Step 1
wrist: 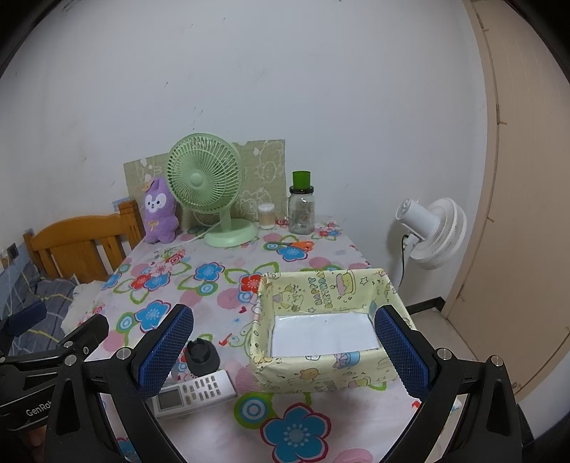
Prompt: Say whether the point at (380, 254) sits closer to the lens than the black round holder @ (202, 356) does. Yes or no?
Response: No

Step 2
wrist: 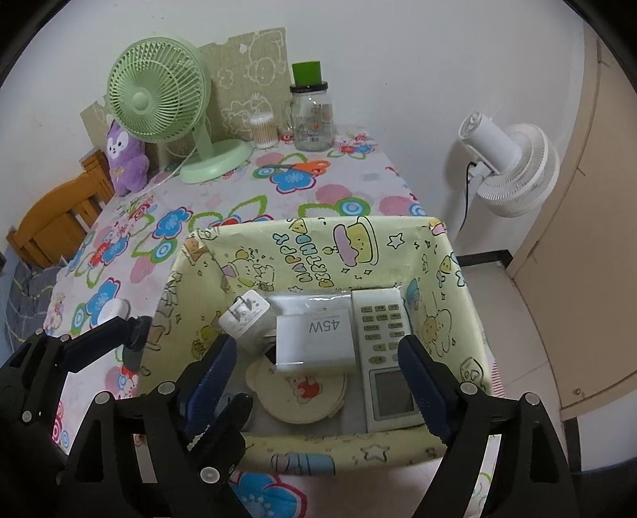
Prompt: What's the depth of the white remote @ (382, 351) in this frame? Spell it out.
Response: One hundred seventy-eight millimetres

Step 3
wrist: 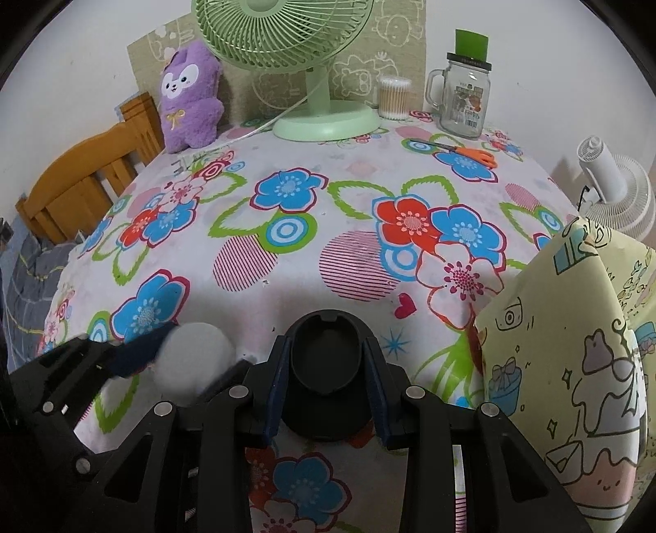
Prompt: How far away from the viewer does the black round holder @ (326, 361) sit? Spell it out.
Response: One hundred sixteen millimetres

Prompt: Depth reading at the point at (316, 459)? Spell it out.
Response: One hundred five millimetres

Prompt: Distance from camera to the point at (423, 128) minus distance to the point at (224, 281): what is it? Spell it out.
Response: One hundred fifty-three millimetres

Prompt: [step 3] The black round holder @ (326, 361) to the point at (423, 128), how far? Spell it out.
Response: Three hundred eighty-six millimetres

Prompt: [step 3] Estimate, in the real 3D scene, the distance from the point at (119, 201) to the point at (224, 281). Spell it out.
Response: Three hundred twenty-one millimetres

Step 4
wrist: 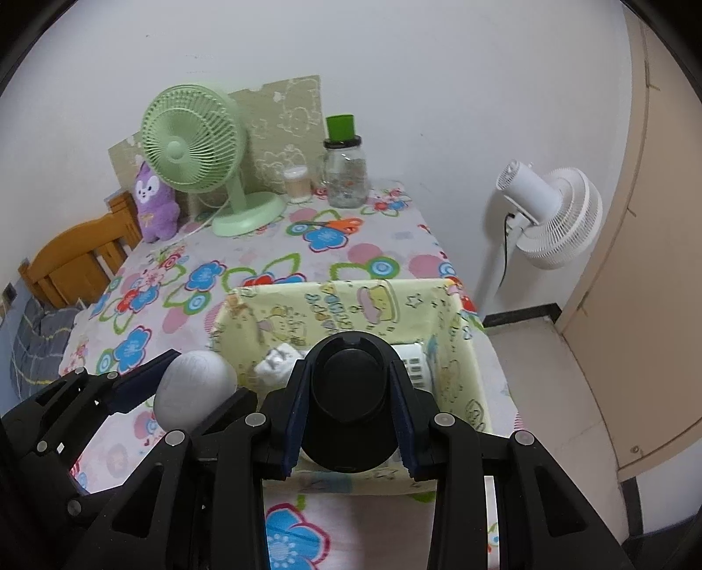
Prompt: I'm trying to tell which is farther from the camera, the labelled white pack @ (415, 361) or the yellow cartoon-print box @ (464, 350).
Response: The labelled white pack

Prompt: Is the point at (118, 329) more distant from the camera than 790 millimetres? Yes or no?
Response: No

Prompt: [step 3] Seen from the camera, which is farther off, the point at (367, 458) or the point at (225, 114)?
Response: The point at (225, 114)

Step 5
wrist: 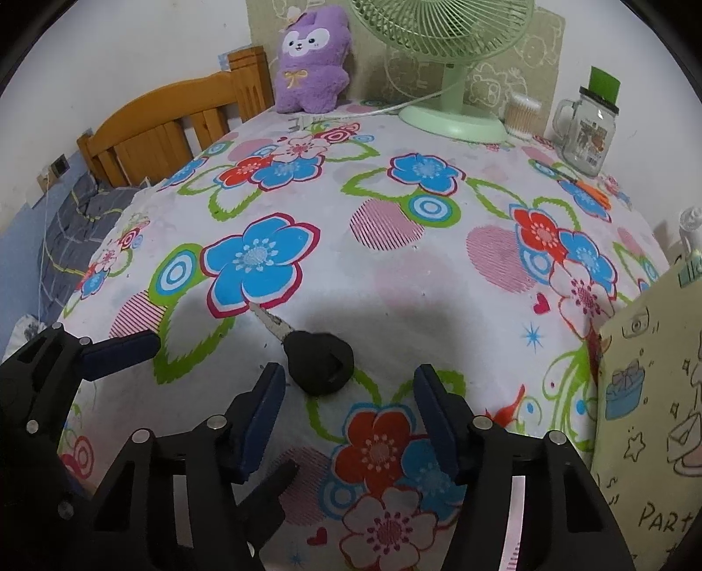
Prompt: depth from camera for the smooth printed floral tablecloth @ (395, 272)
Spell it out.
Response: One hundred sixty millimetres

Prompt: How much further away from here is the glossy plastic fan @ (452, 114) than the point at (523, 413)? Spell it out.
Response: One hundred ninety-four millimetres

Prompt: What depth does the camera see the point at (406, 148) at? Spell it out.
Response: Two hundred sixty-five millimetres

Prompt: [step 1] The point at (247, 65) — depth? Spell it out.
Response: Five hundred twenty-six millimetres

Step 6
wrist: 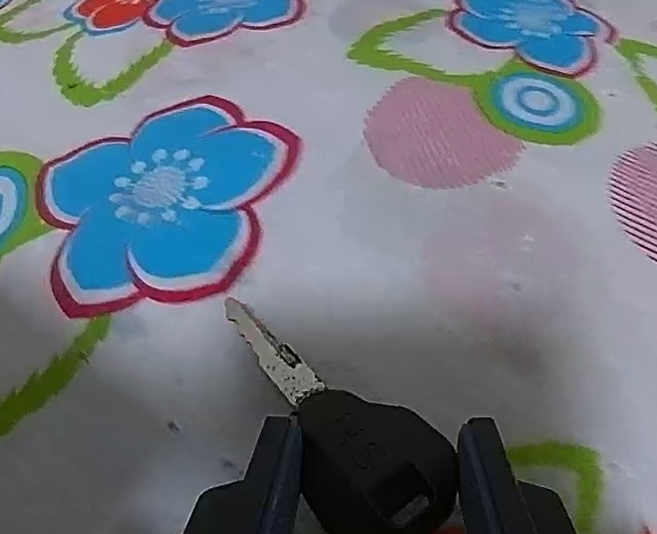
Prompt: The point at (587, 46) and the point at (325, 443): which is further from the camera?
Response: The point at (587, 46)

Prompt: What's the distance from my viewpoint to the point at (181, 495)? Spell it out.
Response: One hundred thirty millimetres

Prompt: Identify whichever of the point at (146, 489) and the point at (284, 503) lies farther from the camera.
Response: The point at (146, 489)

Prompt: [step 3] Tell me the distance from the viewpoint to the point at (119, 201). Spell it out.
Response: Two hundred ninety-seven millimetres

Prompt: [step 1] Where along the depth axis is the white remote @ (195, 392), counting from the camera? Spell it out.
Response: Two hundred twenty-six millimetres

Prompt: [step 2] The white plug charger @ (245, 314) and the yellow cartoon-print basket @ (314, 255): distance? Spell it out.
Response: Seventy millimetres

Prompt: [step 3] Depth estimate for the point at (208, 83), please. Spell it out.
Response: Two hundred ninety-four millimetres

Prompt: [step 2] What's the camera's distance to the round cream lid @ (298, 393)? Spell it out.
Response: One hundred seventy-three millimetres

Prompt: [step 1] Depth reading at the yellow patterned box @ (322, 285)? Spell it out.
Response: Three hundred thirty-five millimetres

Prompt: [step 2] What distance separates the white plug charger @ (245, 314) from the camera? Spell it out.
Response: One hundred eighty-one millimetres

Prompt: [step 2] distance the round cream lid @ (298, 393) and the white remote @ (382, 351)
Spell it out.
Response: Seventy-two millimetres

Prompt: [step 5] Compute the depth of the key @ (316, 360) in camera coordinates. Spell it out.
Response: One hundred twenty-five millimetres

